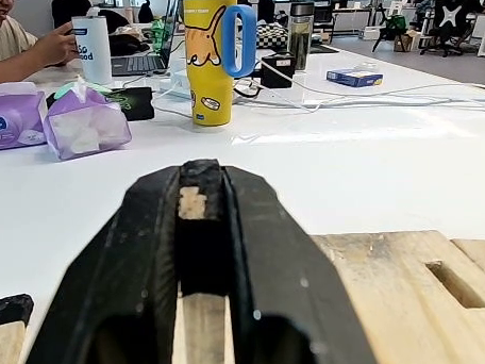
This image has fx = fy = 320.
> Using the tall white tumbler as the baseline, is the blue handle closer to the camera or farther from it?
Closer.
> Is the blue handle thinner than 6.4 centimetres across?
Yes.
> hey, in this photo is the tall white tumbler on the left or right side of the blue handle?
Left.
